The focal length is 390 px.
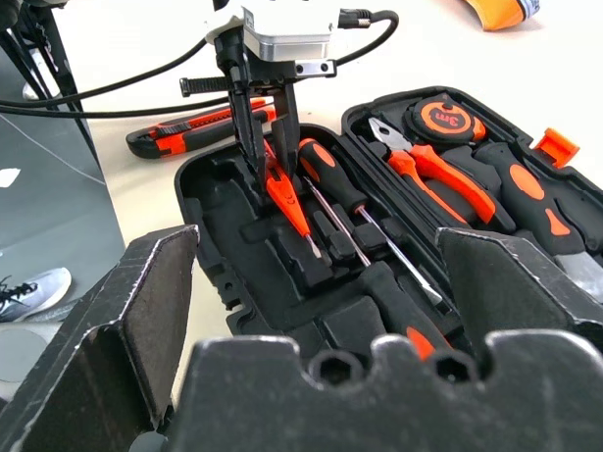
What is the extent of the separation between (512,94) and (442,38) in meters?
0.14

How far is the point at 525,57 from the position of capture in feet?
1.51

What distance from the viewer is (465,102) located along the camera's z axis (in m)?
0.36

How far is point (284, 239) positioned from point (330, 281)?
4.1 centimetres

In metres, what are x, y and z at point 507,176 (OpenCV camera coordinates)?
(0.156, -0.037, 0.297)

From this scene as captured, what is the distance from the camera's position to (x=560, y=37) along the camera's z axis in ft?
1.62

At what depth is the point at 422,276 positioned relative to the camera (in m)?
0.25

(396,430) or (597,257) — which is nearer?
(396,430)

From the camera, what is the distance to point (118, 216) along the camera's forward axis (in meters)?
0.29

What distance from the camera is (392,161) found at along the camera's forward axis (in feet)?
1.00

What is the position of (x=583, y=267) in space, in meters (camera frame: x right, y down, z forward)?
(0.180, 0.026, 0.251)

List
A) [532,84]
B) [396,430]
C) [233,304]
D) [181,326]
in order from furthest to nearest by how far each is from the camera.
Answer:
[532,84], [233,304], [181,326], [396,430]

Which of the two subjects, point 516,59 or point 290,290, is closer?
point 290,290

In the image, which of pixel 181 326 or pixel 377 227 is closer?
pixel 181 326

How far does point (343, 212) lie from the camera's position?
0.28 metres

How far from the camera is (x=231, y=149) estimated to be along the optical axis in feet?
1.01

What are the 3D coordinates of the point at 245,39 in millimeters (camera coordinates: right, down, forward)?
(-32, -107, 222)

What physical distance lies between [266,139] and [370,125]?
0.09m

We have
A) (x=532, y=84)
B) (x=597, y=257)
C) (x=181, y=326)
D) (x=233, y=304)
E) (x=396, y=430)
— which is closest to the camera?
(x=396, y=430)

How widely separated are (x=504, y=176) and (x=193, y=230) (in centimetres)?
27.2

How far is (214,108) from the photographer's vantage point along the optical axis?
36.6 cm

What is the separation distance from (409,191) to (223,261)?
141 mm

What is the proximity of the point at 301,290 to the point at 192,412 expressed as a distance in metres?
0.21
